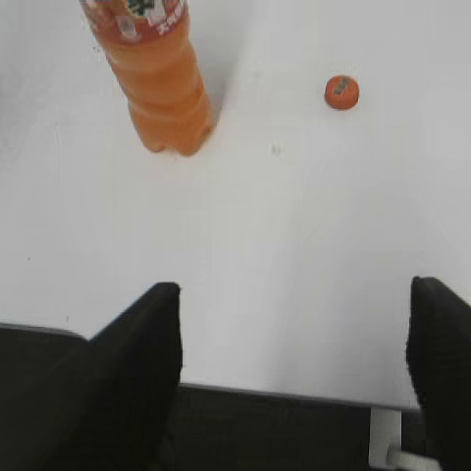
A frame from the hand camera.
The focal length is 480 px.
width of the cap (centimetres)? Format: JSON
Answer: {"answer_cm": 2.9}
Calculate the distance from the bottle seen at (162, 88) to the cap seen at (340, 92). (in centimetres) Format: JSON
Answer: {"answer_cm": 15.2}
